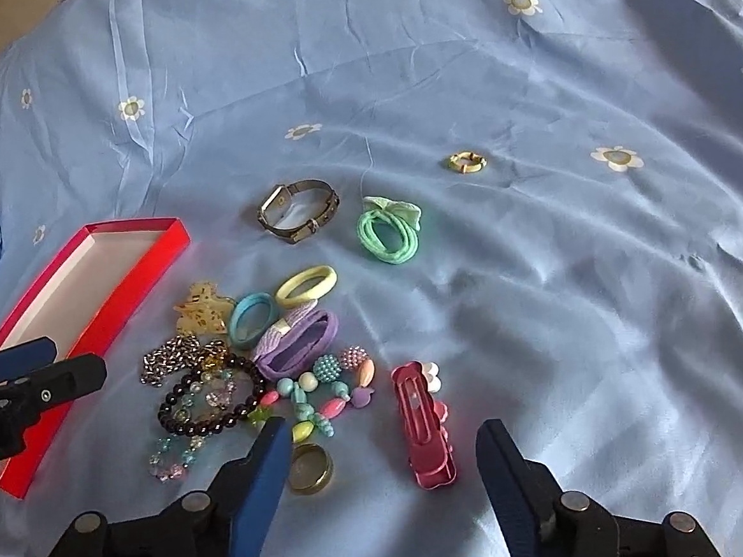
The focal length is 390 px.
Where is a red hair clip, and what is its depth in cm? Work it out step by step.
Location: (425, 434)
Endpoints: (402, 430), (442, 421)
Size in the image = sqrt((442 - 402)^2 + (430 - 421)^2) = 41 px
Actual size: about 1.7 cm
Distance from the camera = focal length * actual size / size in the image = 390 * 1.7 / 41 = 16.2 cm
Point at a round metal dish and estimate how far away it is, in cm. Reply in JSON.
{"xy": [311, 464], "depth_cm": 15.5}
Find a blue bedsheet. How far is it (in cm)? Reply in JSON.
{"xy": [566, 280], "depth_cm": 19.1}
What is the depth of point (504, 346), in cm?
17.3
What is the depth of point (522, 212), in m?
0.214
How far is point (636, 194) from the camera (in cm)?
22.3
